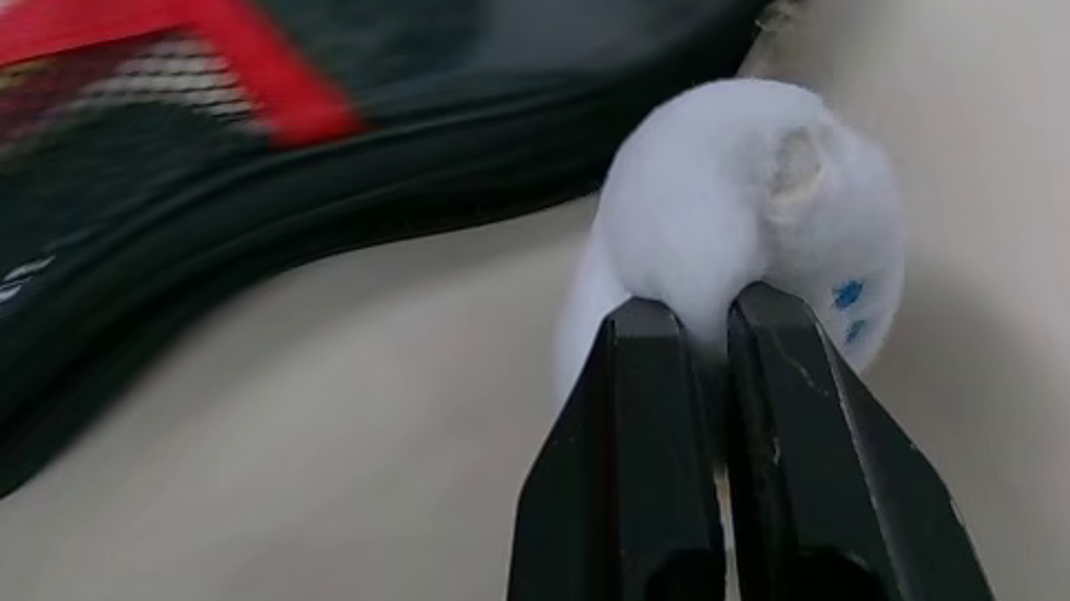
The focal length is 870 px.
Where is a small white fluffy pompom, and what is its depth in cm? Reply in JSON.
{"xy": [743, 233], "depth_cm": 8.8}
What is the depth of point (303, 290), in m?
0.159
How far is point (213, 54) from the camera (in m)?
0.158
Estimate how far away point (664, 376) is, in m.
0.073
